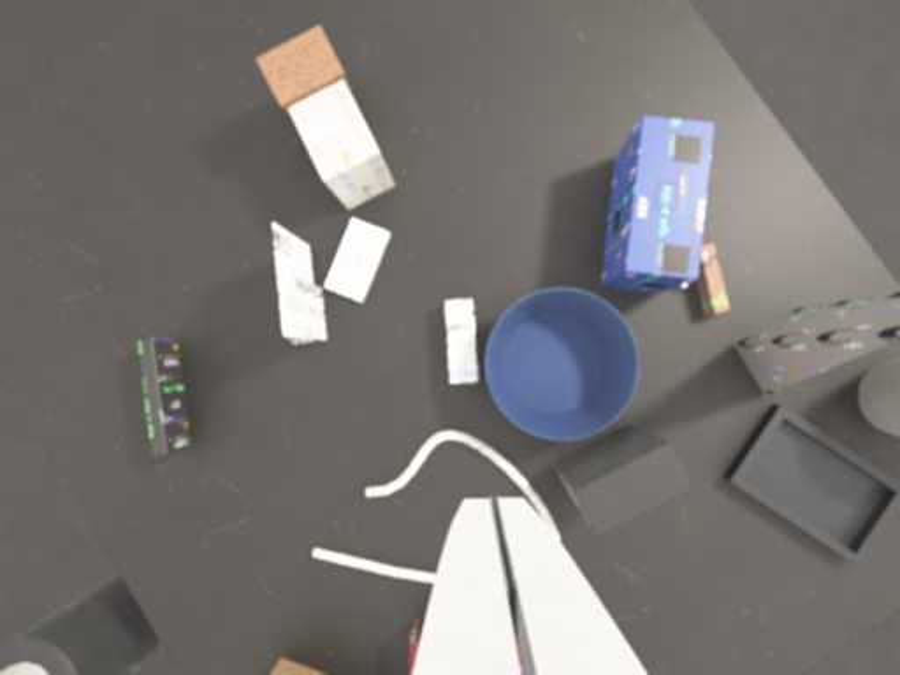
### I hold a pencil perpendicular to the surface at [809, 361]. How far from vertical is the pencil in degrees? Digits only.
90

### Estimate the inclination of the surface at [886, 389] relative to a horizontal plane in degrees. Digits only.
81

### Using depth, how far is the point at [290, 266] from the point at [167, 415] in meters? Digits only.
0.16

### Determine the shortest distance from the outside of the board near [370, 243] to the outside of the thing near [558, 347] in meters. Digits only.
0.11

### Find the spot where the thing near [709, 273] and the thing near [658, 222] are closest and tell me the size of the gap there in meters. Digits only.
0.02

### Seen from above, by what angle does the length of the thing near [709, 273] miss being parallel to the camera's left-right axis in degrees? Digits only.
78

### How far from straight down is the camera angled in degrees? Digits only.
4

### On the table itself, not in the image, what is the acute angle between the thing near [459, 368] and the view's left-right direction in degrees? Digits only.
86

